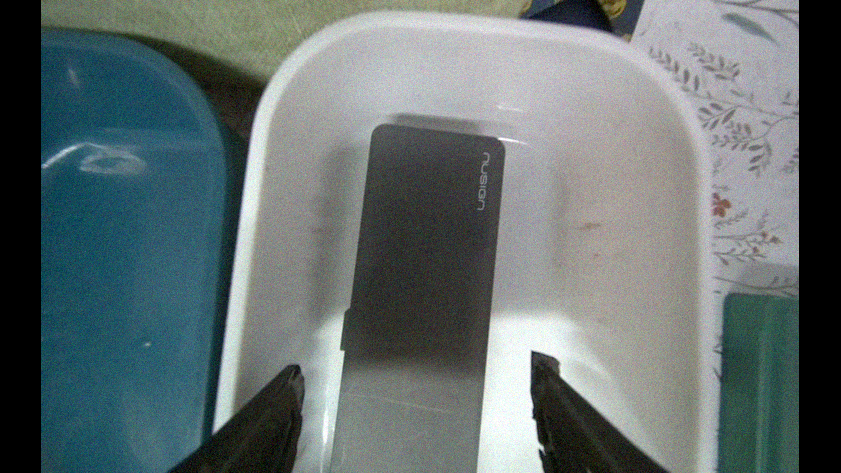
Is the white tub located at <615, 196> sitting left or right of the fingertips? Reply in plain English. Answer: Right for the white tub located at <615, 196>.
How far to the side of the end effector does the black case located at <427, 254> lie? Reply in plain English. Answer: Something like 0.4 cm to the right.
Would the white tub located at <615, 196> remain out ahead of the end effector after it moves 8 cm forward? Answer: no
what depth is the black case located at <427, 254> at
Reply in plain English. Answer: Approximately 12.9 cm.
